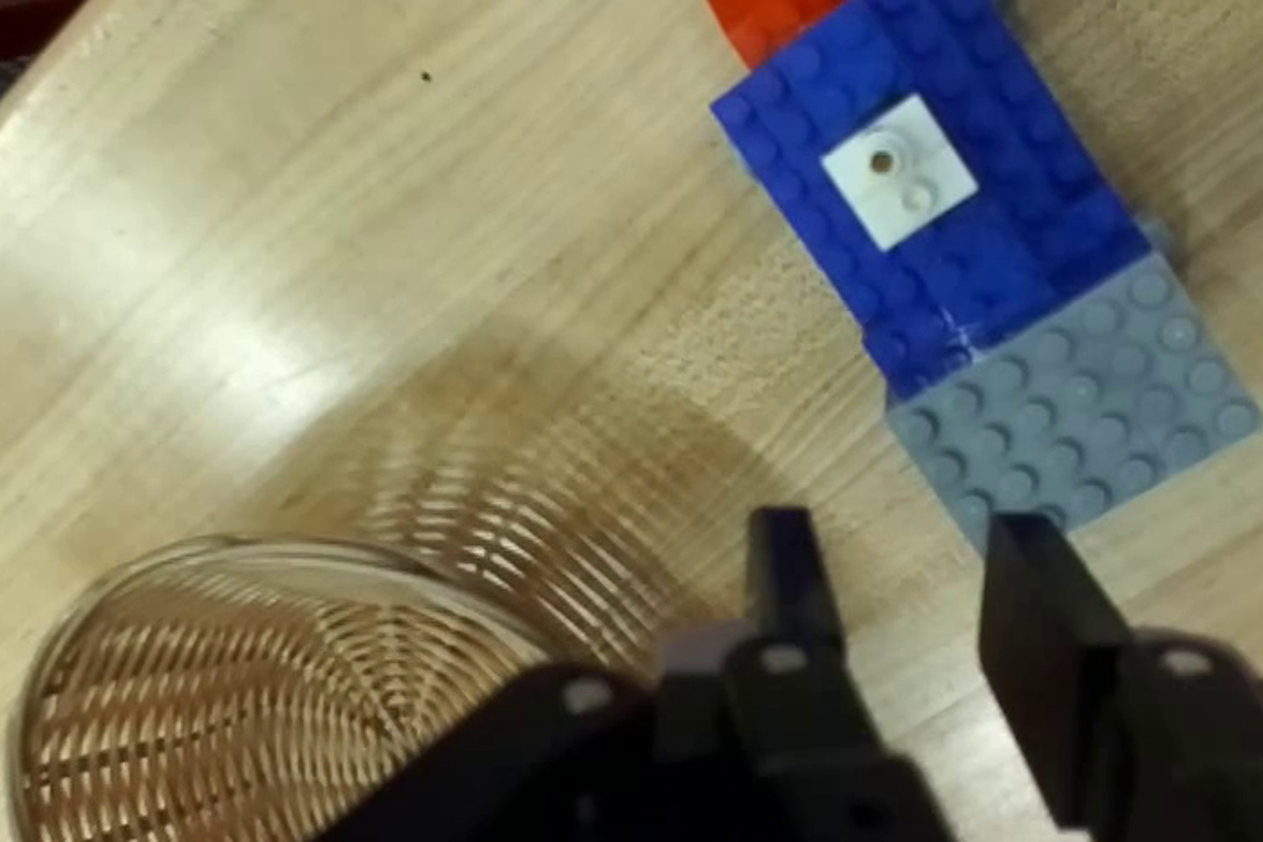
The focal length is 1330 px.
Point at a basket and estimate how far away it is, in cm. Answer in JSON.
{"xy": [233, 714], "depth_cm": 32.1}
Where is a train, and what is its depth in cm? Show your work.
Pixel: (940, 170)
Endpoints: (830, 284), (1083, 142)
Span in the image = √((1083 - 830)² + (284 - 142)²) = 290 px
Actual span ≈ 4.5 cm
Depth = focal length · actual span / span in the image = 1330 · 4.5 / 290 = 20.6 cm
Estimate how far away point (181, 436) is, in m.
0.31
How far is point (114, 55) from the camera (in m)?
0.28
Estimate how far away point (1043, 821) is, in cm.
30.0
